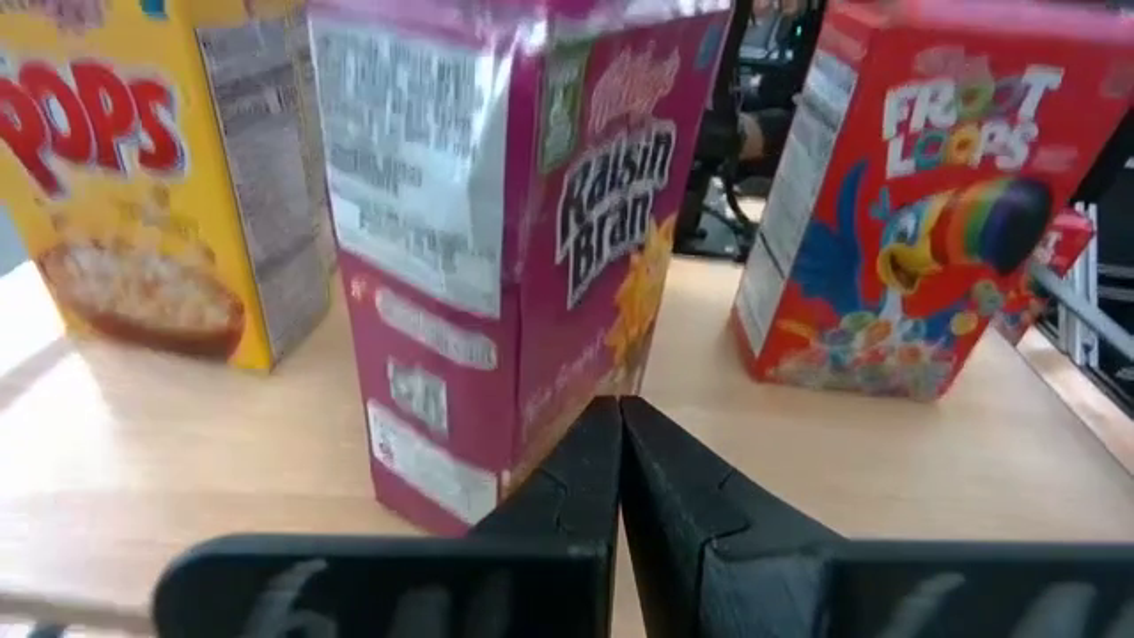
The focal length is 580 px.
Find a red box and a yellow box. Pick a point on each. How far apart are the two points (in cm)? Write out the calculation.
Red box: pixel (943, 147), depth ≈ 16.0 cm
Yellow box: pixel (163, 192), depth ≈ 15.3 cm
Gap across the image ≈ 21.5 cm
Depth gap = 16.0 - 15.3 = 0.7 cm
Total distance = √(gap across the image² + depth gap²) = √(21.5² + 0.7²) = 21.5 cm
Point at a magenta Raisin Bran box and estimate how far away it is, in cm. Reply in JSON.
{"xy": [509, 108], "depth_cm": 7.6}
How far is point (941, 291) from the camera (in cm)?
18.5
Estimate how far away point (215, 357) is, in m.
0.185
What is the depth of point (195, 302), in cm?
17.2
